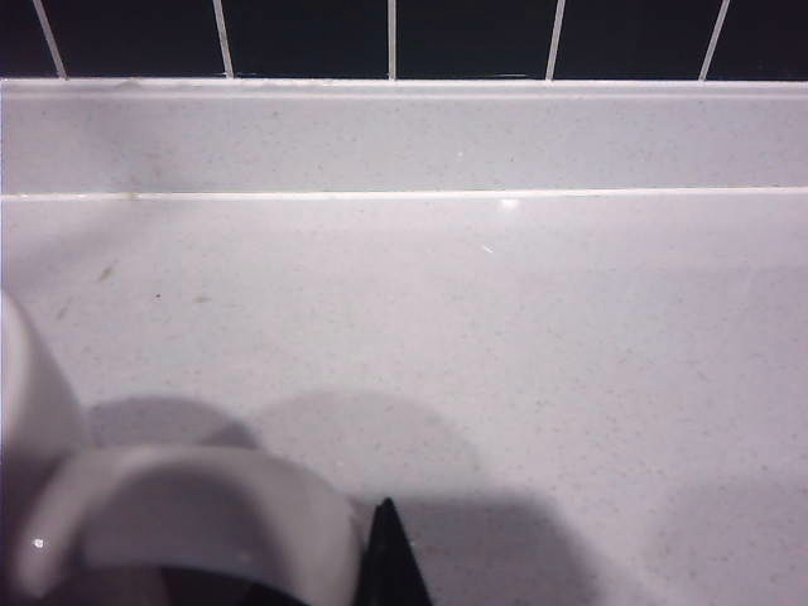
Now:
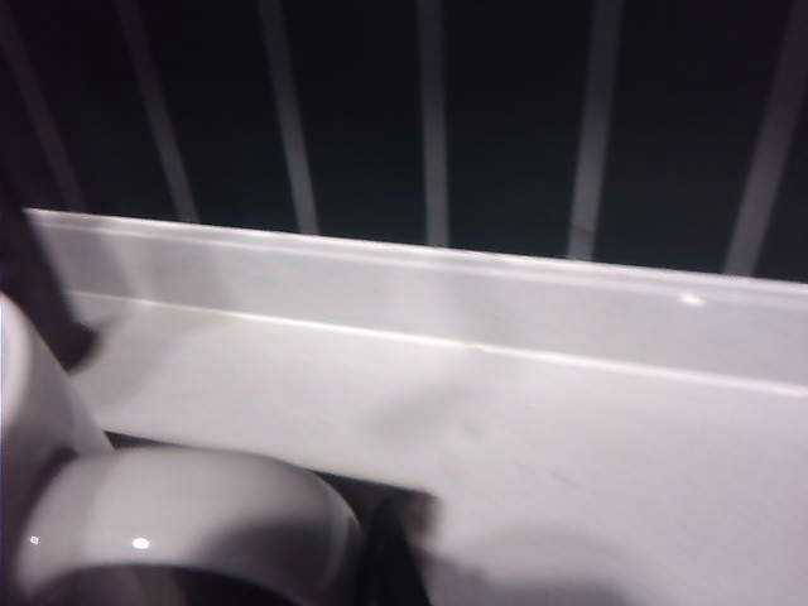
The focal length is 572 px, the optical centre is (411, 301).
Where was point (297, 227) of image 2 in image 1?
out of view
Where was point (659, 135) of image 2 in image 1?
out of view
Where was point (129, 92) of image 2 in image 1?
out of view
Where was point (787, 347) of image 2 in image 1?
[456, 149]
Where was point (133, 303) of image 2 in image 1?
out of view
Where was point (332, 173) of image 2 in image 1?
out of view
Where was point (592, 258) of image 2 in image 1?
[245, 68]
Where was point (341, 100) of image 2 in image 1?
out of view
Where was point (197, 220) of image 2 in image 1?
out of view
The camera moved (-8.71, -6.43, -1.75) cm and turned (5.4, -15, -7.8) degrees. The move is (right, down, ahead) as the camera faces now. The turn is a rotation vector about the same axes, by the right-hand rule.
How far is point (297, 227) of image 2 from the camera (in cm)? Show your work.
Same point in image 1: out of view, so can't triangulate
Depth ≈ 33.8 cm
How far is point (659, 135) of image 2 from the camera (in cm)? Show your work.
Same point in image 1: out of view, so can't triangulate
Depth ≈ 26.4 cm
